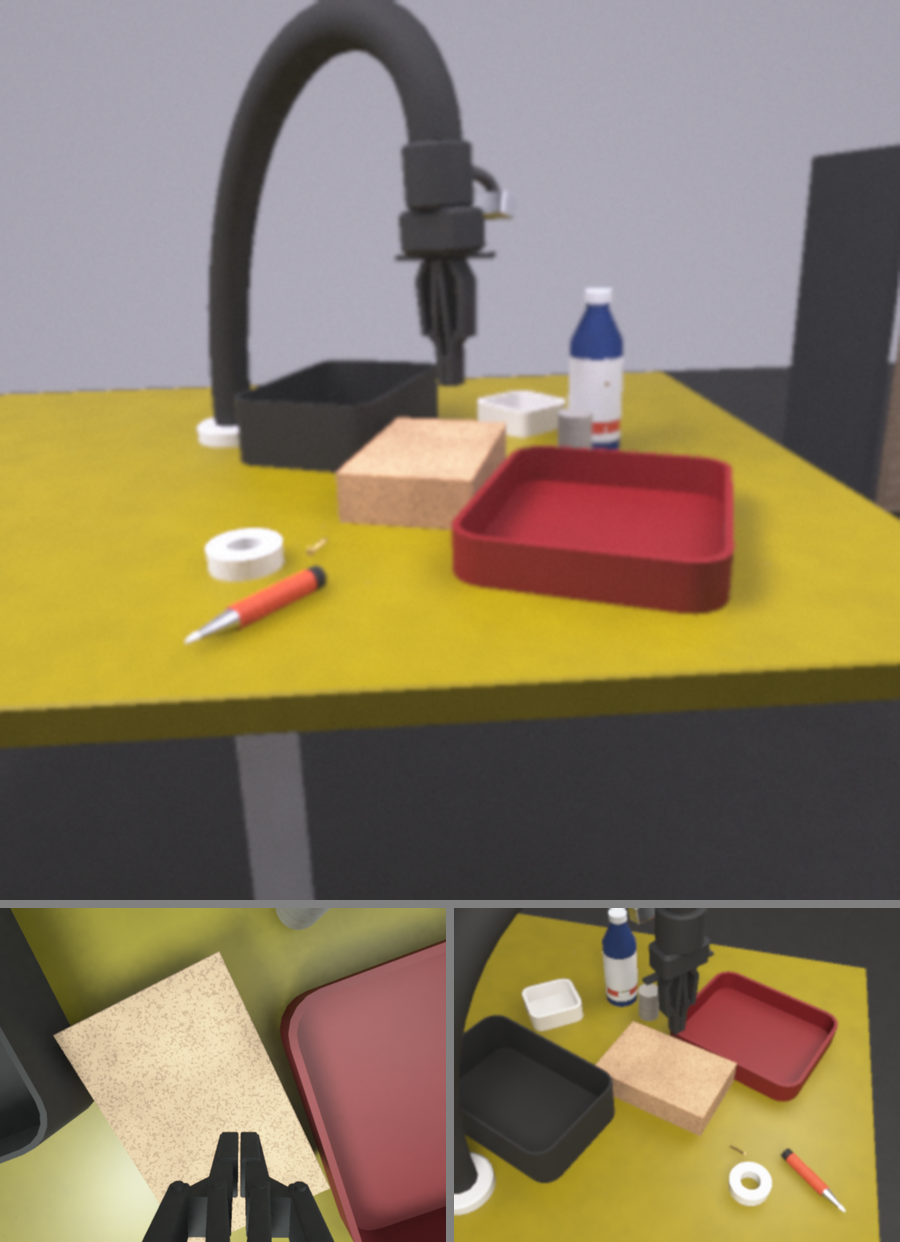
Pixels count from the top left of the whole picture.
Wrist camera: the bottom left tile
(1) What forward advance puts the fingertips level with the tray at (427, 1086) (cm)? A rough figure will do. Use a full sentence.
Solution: Moving straight along its axis, the tool tip reaches the level of the tray at (427, 1086) after 12 cm.
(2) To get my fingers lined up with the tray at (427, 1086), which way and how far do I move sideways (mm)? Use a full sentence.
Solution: Laterally, the tray at (427, 1086) lies away from the gripper tips by 172 mm right.
